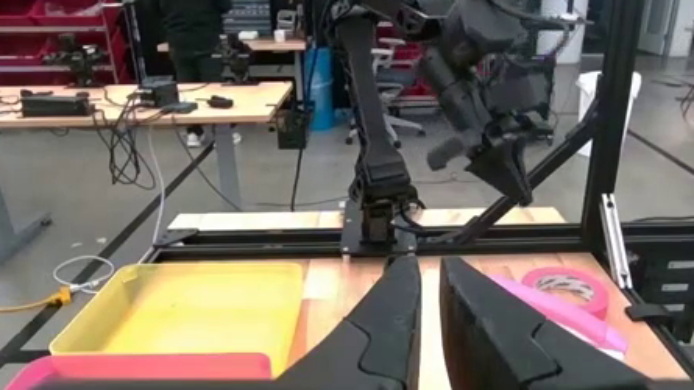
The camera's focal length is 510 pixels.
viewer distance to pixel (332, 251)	84.7 centimetres
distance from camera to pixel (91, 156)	406.5 centimetres
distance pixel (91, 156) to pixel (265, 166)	149.4 centimetres
